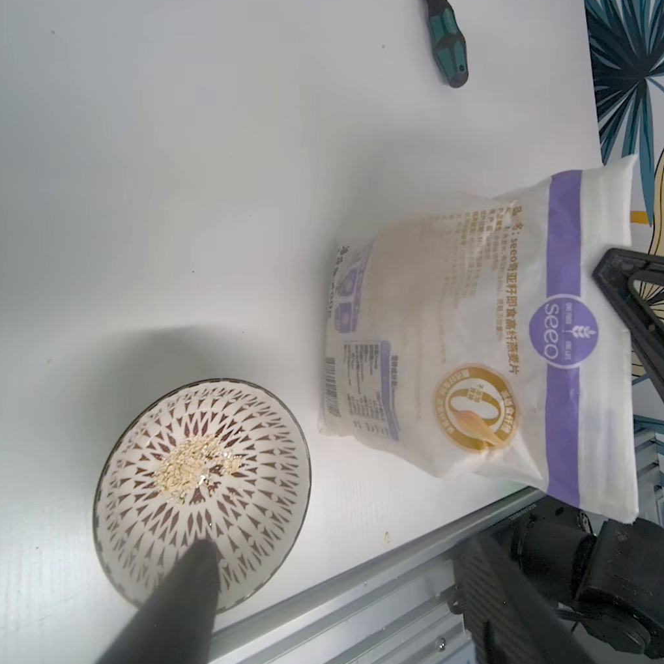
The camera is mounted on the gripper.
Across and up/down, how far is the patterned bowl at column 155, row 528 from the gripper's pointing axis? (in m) 0.105 metres to the left, then 0.130 metres down
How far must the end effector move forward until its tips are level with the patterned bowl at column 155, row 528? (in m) About 0.107 metres
